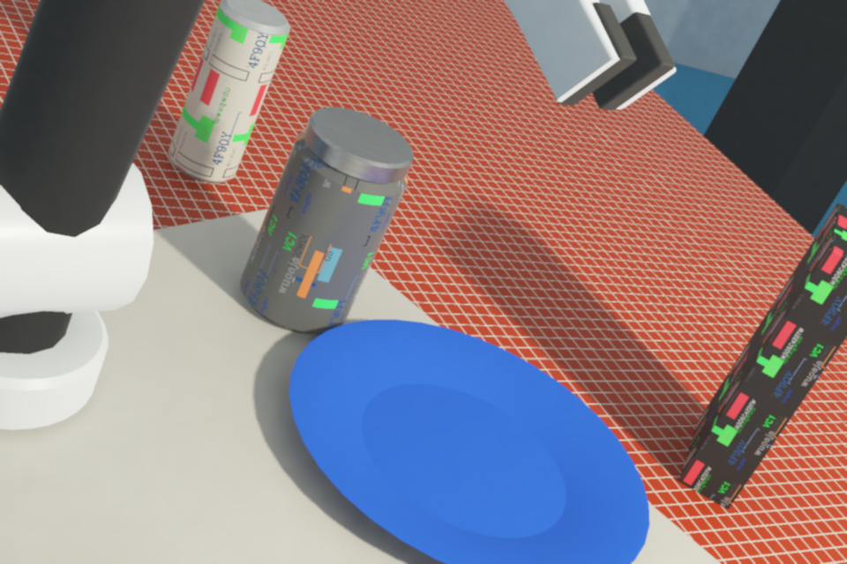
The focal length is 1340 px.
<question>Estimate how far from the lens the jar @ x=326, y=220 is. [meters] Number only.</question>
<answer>0.833</answer>
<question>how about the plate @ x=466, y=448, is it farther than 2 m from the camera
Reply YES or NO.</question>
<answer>NO.</answer>
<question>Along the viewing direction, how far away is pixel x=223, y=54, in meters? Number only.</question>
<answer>0.950</answer>
